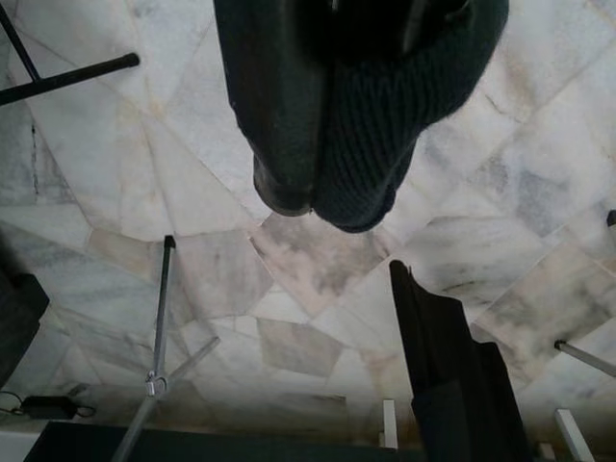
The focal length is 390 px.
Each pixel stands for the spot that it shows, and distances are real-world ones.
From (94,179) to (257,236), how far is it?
406 mm

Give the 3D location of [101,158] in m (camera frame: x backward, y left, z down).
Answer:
(-0.889, 0.475, -0.150)

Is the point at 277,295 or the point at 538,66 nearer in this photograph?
the point at 538,66

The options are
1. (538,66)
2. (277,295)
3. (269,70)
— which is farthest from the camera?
(277,295)

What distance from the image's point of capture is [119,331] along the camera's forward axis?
45.14 inches

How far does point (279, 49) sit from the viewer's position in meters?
0.056

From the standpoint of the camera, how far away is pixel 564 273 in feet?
2.968

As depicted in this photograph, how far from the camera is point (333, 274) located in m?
0.952

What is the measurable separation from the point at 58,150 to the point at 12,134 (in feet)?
0.319

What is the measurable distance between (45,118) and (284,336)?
0.775 metres

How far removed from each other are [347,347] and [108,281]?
2.229 feet

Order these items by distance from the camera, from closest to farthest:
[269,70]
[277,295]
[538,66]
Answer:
[269,70] < [538,66] < [277,295]

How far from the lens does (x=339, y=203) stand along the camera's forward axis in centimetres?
6.8

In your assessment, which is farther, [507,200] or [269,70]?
[507,200]

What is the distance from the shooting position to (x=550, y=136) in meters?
0.769

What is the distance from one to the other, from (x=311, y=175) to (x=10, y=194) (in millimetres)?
1151

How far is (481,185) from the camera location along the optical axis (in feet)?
2.700

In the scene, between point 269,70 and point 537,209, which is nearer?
point 269,70

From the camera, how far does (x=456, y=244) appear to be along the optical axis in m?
0.891

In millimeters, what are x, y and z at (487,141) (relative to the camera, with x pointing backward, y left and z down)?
(-780, -357, -166)

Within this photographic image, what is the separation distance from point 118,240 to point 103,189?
140 mm

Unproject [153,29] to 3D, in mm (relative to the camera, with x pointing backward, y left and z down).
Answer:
(-731, 292, -366)

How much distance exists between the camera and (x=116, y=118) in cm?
83.7
